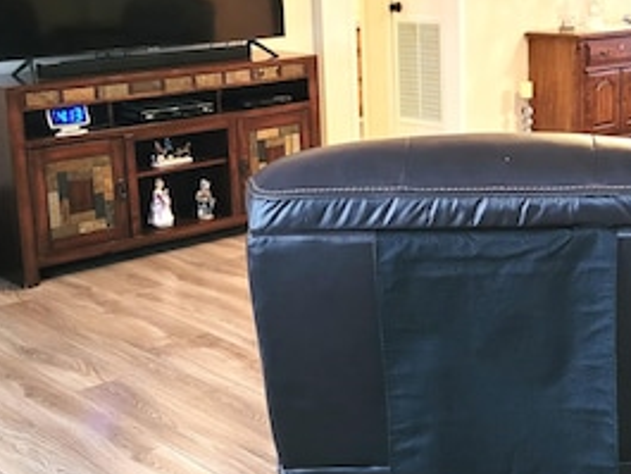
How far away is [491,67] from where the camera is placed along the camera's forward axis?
7222 millimetres

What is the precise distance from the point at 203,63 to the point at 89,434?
8.29ft

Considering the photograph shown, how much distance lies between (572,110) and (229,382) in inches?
162

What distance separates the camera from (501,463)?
202cm

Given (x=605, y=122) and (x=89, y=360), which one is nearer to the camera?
(x=89, y=360)

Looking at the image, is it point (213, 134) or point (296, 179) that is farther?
point (213, 134)

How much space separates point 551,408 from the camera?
6.47 feet

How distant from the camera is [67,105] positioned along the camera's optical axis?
16.2 ft

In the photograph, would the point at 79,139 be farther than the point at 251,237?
Yes

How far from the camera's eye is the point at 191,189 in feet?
18.6

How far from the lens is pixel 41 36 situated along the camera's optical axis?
198 inches

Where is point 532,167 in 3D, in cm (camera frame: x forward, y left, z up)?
(187, -37, 12)

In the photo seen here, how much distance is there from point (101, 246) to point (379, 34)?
3.17 meters

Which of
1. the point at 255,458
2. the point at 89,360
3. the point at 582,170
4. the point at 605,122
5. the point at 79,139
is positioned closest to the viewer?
the point at 582,170

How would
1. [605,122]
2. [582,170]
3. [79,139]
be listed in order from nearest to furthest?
[582,170] < [79,139] < [605,122]

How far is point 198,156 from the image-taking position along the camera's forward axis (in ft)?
18.2

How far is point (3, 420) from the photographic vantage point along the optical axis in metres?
3.60

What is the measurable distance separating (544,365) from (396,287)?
11.9 inches

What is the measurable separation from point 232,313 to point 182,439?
46.3 inches

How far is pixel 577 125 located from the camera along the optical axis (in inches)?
281

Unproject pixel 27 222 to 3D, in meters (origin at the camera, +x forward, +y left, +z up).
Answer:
(4.90, 1.20, 0.06)

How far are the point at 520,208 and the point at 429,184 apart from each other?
0.16 metres

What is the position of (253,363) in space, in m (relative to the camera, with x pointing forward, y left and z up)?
(3.93, 0.21, -0.44)
